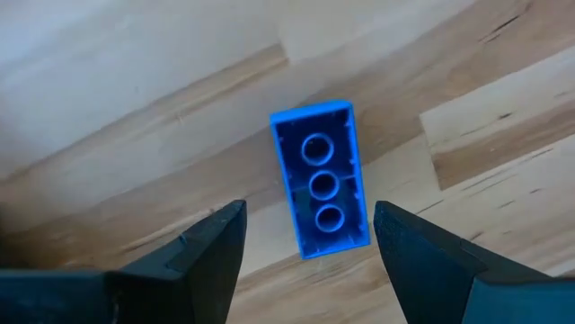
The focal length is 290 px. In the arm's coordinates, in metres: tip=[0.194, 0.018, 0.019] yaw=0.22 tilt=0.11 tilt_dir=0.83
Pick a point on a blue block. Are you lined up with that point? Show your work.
Blue block: pixel (320, 178)
Going straight down, the gripper lands at: (312, 204)
Offset right in the image ~ 0.003 m
Offset up in the image ~ 0.011 m
Image right, in the arm's axes = (cos(yaw), sin(yaw)) = (cos(0.22), sin(0.22)) = (0.976, 0.218)
Image up, in the arm's axes = (-sin(yaw), cos(yaw)) = (-0.218, 0.976)
Move = offset right * image right + offset up * image up = 0.003 * (0.976, 0.218) + 0.011 * (-0.218, 0.976) = (0.001, 0.011) m
New position = tip + move = (0.194, 0.018) + (0.001, 0.011) = (0.195, 0.029) m
Distance to move = sqrt(0.001**2 + 0.011**2) = 0.011 m
Lined up (within 0.02 m)? 0.011 < 0.02, so yes
